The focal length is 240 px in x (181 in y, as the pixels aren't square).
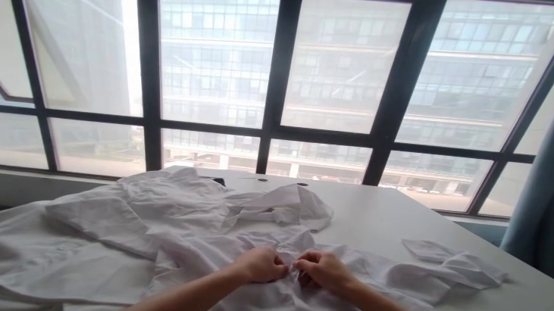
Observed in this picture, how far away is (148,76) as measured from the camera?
1.712m

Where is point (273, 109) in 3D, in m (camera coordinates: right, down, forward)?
(-0.027, -0.380, 1.615)

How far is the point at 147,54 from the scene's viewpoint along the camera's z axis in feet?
5.448

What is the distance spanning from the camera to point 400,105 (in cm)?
174.6

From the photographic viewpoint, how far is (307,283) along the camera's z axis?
0.369 meters

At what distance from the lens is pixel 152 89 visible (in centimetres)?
171.7

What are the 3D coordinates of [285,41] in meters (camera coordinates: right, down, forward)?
(0.047, -0.884, 1.604)

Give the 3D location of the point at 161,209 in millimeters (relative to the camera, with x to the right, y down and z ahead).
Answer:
(-298, 183, 592)

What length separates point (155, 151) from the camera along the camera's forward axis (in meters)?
1.855

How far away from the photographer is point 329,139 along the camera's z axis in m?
1.683

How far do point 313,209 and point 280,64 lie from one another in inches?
51.24

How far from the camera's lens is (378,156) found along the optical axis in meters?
1.783

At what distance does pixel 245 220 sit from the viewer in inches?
25.19

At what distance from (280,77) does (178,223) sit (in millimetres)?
1390
